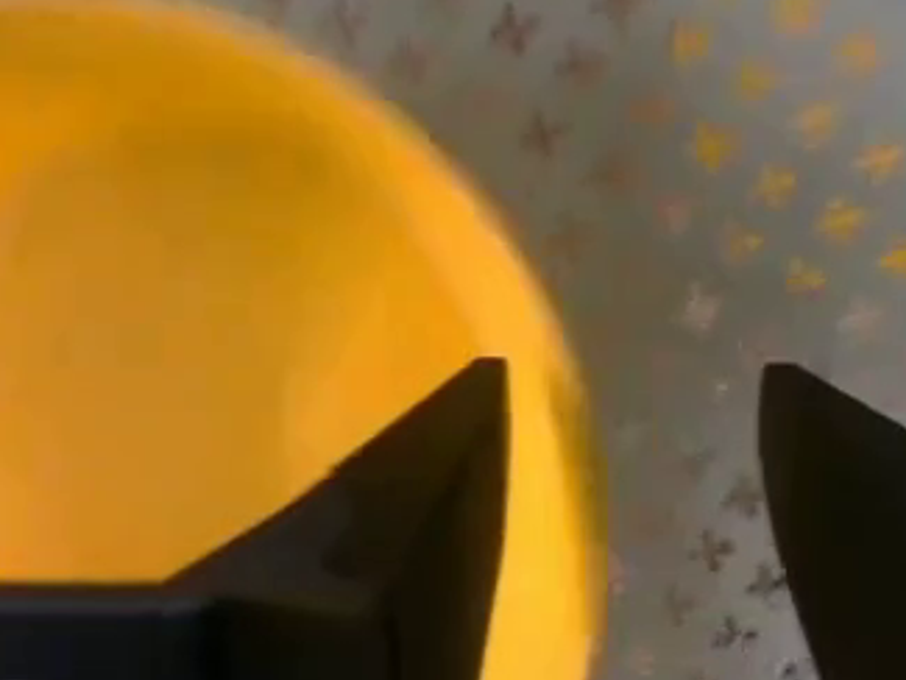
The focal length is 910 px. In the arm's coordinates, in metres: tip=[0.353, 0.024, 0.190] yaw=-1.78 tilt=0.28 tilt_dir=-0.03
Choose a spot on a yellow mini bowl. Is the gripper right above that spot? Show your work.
Yellow mini bowl: at (90, 302)
Spot straight below the gripper: (647, 360)
Gap right in the picture ≈ -0.084 m
Gap up in the picture ≈ 0.011 m
Picture right, in the arm's axes = (cos(yaw), sin(yaw)) = (cos(-1.78), sin(-1.78)) = (-0.208, -0.978)
Picture up, in the arm's axes = (-sin(yaw), cos(yaw)) = (0.978, -0.208)
Move = gap right · picture right + gap up · picture up = -0.084 · (-0.208, -0.978) + 0.011 · (0.978, -0.208) = (0.028, 0.080) m
New position = tip + move = (0.353, 0.024) + (0.028, 0.080) = (0.381, 0.104) m
Distance to move = √(0.028² + 0.080²) = 0.085 m
Lined up (within 0.02 m)? 0.085 ≥ 0.02, so no
